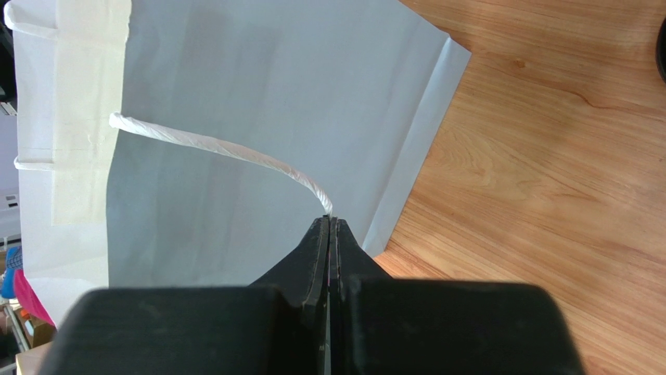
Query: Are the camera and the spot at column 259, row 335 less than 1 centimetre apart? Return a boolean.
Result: False
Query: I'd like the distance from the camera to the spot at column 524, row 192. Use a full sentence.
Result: The scene depth at the spot at column 524, row 192 is 27.2 centimetres.
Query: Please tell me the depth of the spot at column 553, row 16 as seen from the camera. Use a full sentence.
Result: The spot at column 553, row 16 sits 24.5 centimetres from the camera.
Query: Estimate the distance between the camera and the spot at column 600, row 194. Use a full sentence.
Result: In camera coordinates, the spot at column 600, row 194 has a depth of 24.3 centimetres.
